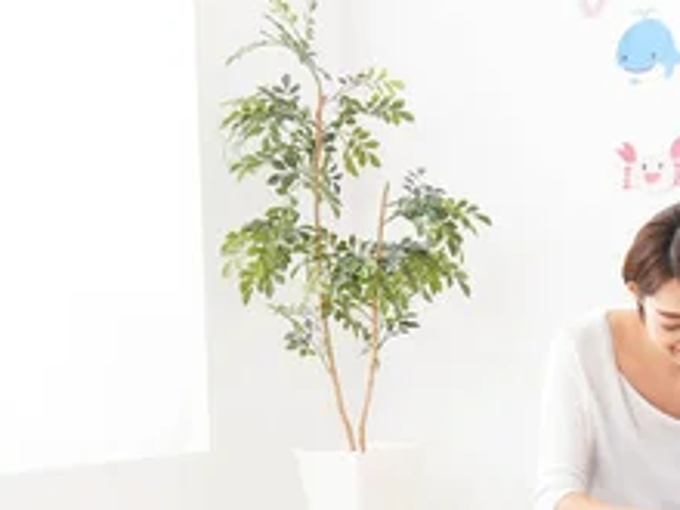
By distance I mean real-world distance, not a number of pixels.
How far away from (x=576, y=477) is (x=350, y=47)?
81.1 inches

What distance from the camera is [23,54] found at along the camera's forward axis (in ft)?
15.0

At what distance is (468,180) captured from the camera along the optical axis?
4.68 meters

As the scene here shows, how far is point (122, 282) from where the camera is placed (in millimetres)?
4716

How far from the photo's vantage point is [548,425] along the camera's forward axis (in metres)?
3.22

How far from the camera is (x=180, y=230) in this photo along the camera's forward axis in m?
4.69

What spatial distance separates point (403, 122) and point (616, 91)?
53 cm

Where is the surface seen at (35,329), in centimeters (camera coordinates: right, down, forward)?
(-73, 18, 462)

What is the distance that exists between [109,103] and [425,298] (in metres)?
0.93

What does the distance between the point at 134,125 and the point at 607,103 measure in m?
1.15

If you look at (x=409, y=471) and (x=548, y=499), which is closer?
(x=548, y=499)

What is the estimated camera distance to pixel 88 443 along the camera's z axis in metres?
4.71

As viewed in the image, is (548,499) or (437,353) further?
(437,353)

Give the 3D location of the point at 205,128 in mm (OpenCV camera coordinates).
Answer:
(-319, -300, 4617)

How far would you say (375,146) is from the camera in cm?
450

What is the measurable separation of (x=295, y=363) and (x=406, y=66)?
788 millimetres

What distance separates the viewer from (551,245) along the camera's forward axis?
4498 mm

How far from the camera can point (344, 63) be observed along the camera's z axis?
4.98 m

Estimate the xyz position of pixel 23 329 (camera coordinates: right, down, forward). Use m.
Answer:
(-0.75, 0.18, 4.59)

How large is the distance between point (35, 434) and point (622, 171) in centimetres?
152

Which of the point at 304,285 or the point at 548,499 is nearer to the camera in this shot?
the point at 548,499
